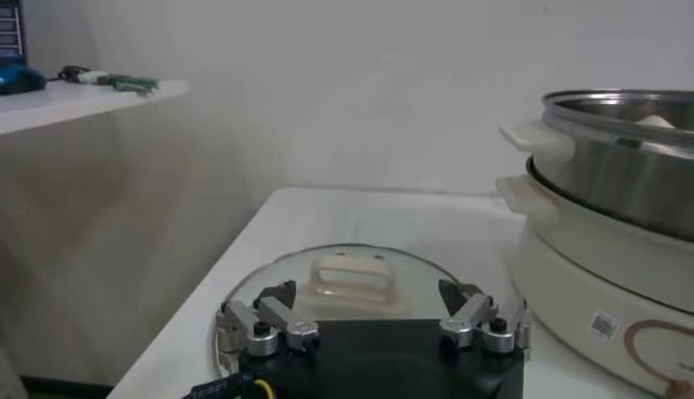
What's the distance to the cover at (x=347, y=280) from the camera position, in centimeters? Reply in plain English. 36.6 centimeters or so.
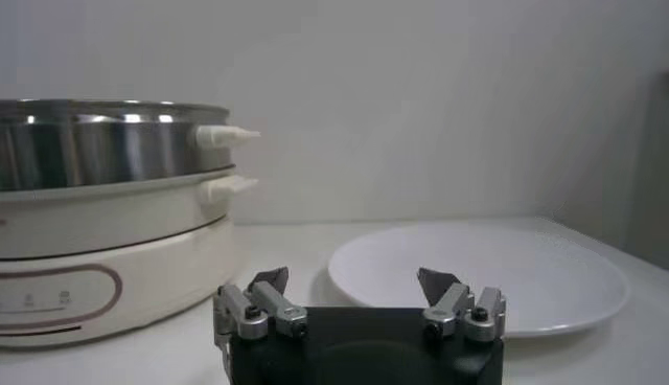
What's the distance to the steamer at (x=105, y=226) from the camera position, in centimeters? Reply in plain English. 30.7 centimeters or so.
